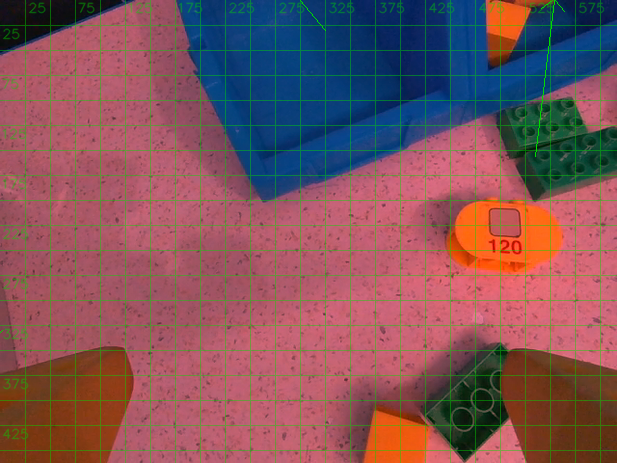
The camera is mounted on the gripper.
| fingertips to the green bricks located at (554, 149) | 0.26 m. |
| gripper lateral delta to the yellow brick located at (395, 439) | Right by 0.05 m. |
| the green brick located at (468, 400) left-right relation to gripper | Right. |
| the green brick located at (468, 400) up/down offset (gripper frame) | Down by 0.12 m. |
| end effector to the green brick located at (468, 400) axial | 0.09 m. |
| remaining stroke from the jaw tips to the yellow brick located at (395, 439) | 0.07 m. |
